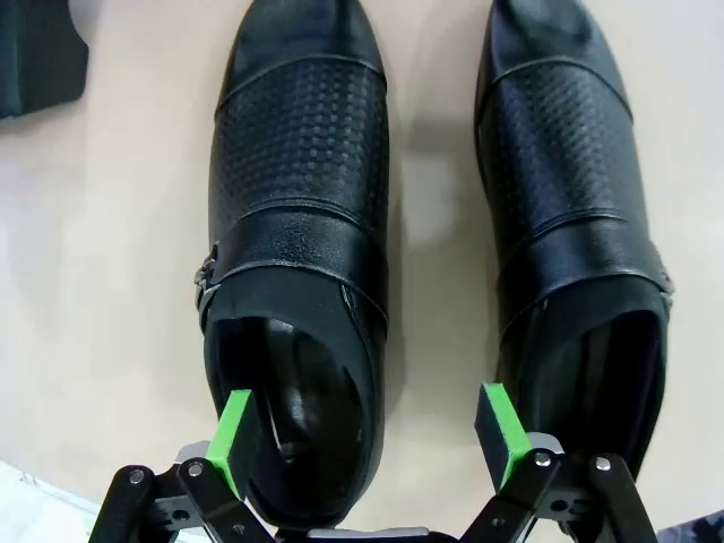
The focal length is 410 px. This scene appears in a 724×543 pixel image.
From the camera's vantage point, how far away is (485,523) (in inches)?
3.05

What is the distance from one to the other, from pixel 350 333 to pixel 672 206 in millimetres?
209

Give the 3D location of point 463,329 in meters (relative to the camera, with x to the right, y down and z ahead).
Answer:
(0.056, 0.028, 0.223)

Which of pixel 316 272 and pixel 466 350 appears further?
pixel 466 350

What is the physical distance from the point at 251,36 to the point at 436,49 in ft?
0.31

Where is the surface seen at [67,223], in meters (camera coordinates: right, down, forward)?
(-0.205, -0.039, 0.233)

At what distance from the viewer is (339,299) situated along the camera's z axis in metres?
0.13

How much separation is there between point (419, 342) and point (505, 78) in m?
0.14

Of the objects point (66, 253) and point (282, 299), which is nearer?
point (282, 299)

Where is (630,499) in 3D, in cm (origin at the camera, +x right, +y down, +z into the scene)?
(6.5, 5.3, 7.4)

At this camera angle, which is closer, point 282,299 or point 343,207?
point 282,299

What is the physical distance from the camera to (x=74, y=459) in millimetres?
285

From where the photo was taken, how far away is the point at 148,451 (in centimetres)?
26.8

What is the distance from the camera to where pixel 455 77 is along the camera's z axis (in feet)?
0.63

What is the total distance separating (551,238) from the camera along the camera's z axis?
138 mm

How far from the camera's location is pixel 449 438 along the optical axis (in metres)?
0.24

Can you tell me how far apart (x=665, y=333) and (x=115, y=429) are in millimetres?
352

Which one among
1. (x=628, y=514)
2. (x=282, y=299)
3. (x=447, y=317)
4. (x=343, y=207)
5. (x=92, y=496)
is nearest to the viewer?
(x=628, y=514)

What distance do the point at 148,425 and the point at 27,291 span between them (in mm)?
147

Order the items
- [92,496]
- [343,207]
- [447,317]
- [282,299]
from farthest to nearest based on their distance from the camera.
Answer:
1. [92,496]
2. [447,317]
3. [343,207]
4. [282,299]

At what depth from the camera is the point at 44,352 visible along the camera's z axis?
0.26m

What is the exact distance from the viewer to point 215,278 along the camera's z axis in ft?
0.46

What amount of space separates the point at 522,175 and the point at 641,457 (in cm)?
13.9
